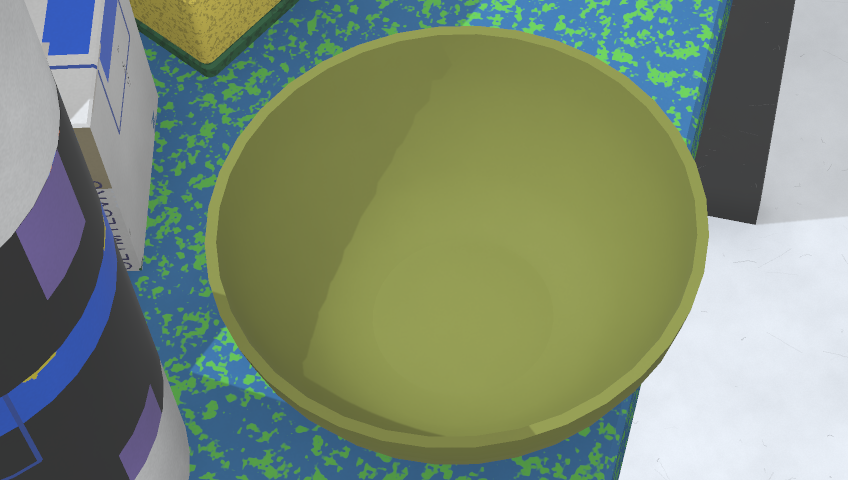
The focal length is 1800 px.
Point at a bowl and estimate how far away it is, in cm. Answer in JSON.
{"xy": [457, 242], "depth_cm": 52.2}
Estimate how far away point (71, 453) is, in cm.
41.3
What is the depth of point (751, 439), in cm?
118.6
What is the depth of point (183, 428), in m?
0.491
